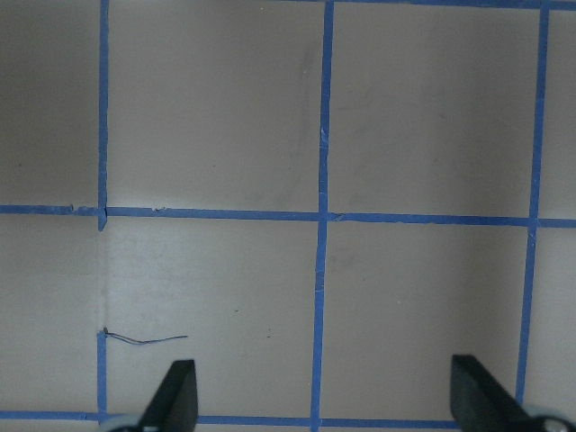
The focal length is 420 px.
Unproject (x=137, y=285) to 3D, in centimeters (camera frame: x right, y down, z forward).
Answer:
(-17.3, 7.9, 47.5)

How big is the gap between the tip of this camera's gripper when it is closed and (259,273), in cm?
31.8

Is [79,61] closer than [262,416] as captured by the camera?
Yes

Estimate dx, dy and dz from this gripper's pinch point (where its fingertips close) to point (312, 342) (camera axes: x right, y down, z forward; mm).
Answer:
(14, 88, 321)

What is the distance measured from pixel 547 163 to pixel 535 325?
0.611 feet

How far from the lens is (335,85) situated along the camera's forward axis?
1.515 ft

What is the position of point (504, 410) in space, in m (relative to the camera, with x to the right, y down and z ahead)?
(0.057, 0.052, 0.110)

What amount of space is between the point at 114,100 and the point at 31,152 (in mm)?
111

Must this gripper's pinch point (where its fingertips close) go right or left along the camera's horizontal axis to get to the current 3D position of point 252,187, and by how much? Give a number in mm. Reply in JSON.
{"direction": "left", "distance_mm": 54}

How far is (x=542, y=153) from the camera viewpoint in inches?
18.47

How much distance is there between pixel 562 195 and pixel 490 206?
3.32 inches

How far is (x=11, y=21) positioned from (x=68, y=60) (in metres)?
0.076

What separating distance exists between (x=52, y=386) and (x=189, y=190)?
27.9cm

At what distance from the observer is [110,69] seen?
45.8cm

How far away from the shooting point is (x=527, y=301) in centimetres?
48.0

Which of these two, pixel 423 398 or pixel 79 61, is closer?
pixel 79 61

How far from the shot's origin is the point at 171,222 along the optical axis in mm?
470

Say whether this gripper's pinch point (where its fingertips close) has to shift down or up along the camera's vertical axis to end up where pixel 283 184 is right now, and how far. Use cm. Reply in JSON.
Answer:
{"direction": "up", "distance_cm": 9.3}

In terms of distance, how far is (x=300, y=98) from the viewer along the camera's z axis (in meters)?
0.462

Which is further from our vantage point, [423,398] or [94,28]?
[423,398]

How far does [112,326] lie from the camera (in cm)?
47.8

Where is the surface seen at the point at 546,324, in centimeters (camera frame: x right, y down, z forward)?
(29.7, 12.5, 48.2)

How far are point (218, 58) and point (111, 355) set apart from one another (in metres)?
0.356

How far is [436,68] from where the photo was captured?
0.461 metres

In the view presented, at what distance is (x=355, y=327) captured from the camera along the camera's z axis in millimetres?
480
